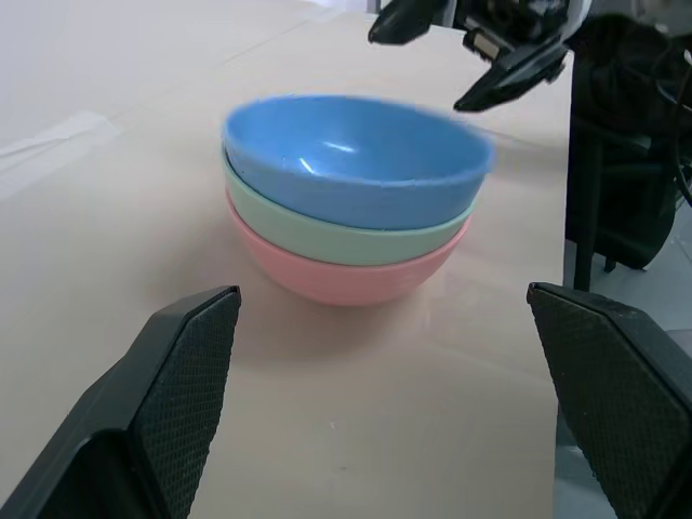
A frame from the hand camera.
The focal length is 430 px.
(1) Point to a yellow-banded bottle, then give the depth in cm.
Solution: not in this picture
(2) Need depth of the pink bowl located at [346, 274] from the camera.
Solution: 19.6 cm
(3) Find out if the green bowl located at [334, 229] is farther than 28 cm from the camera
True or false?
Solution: false
